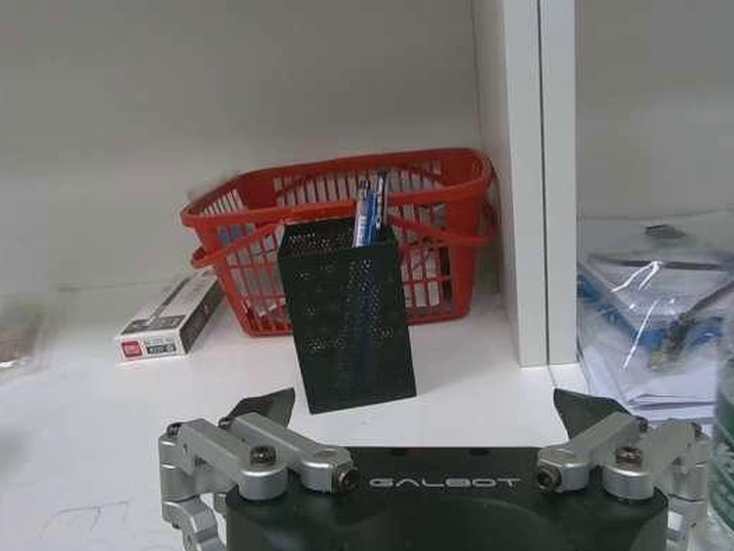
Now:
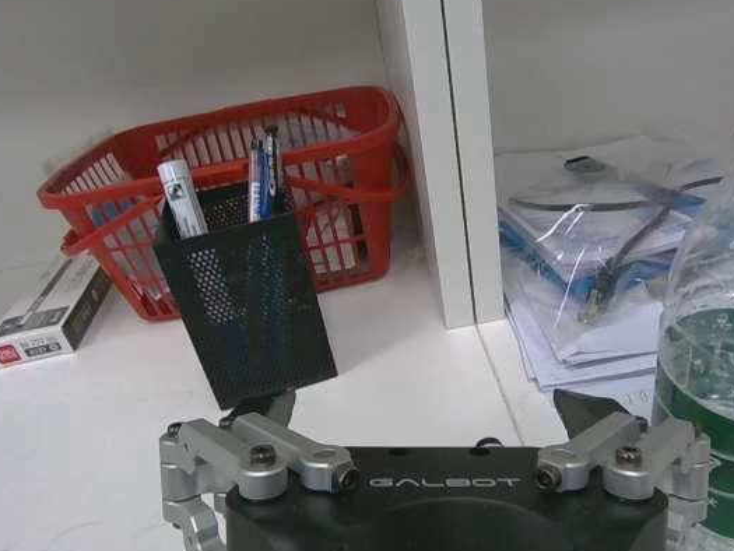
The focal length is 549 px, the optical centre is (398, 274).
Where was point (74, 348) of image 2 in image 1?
[186, 351]
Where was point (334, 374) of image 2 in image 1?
[413, 394]
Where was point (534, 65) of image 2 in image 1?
[620, 138]
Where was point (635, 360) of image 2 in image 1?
[702, 407]
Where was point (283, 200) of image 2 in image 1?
[385, 232]
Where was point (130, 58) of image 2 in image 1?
[262, 112]
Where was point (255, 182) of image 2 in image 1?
[362, 216]
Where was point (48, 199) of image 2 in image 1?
[187, 219]
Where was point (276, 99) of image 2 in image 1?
[380, 154]
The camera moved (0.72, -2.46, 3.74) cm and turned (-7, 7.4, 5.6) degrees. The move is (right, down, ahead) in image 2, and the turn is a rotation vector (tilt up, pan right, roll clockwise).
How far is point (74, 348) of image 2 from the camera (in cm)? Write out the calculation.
Match in image 1: (186, 351)
Lens distortion: small
Corrected for the turn = (186, 351) rotated by (7, -7.4, -5.6) degrees = (109, 311)
Parallax in y = 311 − 348 = -37 px
Pixels from centre = 311 − 274 = 37 px
Depth = (focal length × move down − pixels from centre × move ahead) ÷ parallax = (549 × (-2.46) − 37 × 3.74) ÷ (-37) = (-1350.54 − 138.38) ÷ (-37) = -1488.92 ÷ (-37) = 40.2 cm
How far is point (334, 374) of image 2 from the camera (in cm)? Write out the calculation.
Match in image 1: (413, 394)
Lens distortion: small
Corrected for the turn = (413, 394) rotated by (7, -7.4, -5.6) degrees = (351, 327)
Parallax in y = 327 − 374 = -47 px
Pixels from centre = 327 − 274 = 53 px
Depth = (focal length × move down − pixels from centre × move ahead) ÷ parallax = (549 × (-2.46) − 53 × 3.74) ÷ (-47) = (-1350.54 − 198.22) ÷ (-47) = -1548.76 ÷ (-47) = 33.0 cm
